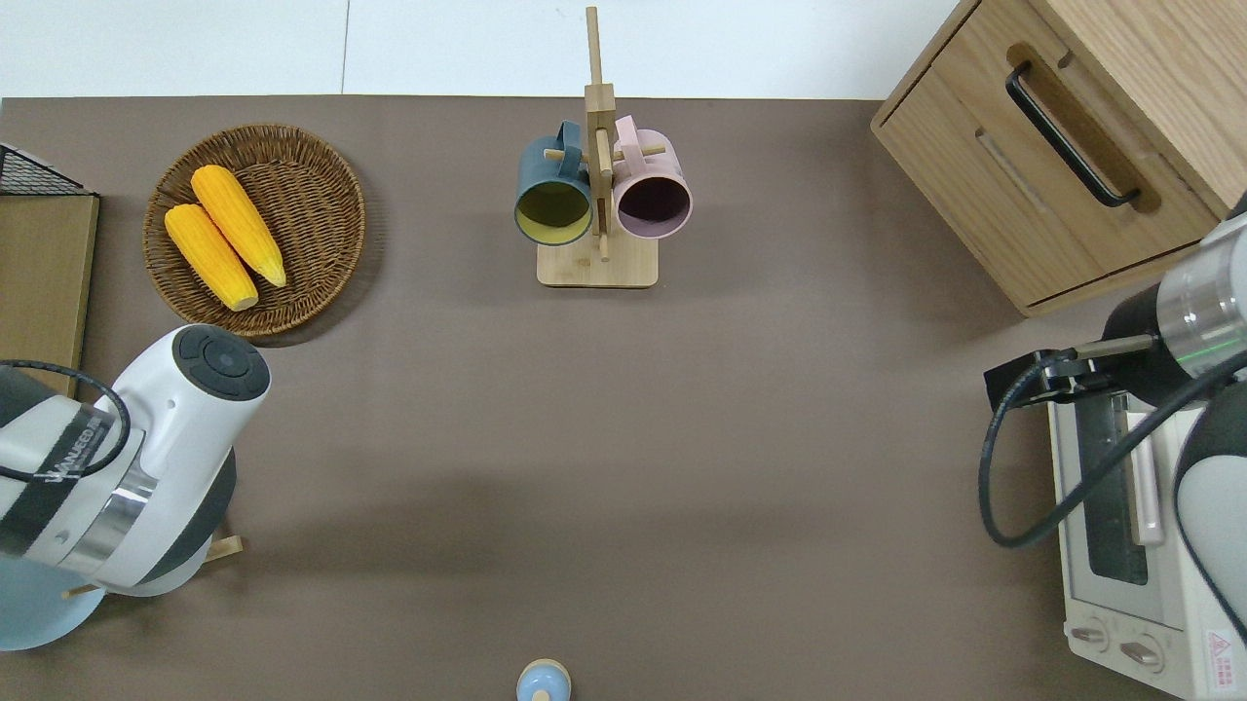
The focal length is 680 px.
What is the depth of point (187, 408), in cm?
45.4
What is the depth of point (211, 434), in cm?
46.4
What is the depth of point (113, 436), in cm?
43.4
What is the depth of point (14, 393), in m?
0.40
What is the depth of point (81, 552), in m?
0.42
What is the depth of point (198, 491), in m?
0.46
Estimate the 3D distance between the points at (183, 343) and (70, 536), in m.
0.14
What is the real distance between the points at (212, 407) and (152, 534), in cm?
8.7
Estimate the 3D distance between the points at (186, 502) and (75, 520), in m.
0.06
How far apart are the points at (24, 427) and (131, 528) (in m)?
0.08
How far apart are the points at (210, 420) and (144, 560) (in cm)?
9.5
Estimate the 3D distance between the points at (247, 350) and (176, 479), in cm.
10.4
